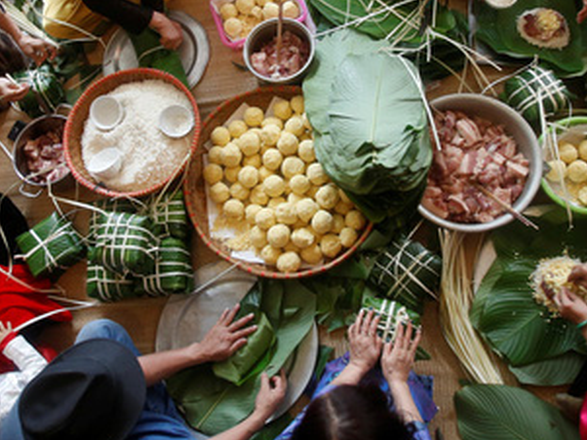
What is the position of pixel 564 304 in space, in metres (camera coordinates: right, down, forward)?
(0.94, 0.28, 1.93)

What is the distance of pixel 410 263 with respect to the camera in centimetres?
206

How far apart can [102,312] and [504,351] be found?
163 centimetres

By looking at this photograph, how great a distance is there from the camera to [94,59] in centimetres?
270

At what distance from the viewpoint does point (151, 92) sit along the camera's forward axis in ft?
7.71

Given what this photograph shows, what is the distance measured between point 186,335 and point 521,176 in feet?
4.73

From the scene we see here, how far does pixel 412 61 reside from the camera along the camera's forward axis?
2.35m

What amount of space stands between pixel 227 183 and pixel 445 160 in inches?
34.7

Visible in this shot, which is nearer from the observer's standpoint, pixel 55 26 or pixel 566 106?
pixel 566 106

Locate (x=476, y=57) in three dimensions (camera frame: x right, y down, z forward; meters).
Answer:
(0.81, -0.72, 2.33)

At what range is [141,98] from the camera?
7.68ft

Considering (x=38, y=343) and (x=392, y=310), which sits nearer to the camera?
(x=392, y=310)

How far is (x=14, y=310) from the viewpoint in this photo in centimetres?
224

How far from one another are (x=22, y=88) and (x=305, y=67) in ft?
4.10

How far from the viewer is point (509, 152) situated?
6.77 feet

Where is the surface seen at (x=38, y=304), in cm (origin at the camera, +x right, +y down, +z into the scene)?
(-103, 33, 233)

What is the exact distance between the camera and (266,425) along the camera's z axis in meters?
2.18

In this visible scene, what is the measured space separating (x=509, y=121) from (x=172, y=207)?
4.52 ft

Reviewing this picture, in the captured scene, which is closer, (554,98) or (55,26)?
(554,98)

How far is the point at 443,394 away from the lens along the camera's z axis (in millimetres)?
2172

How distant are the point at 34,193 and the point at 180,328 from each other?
94cm
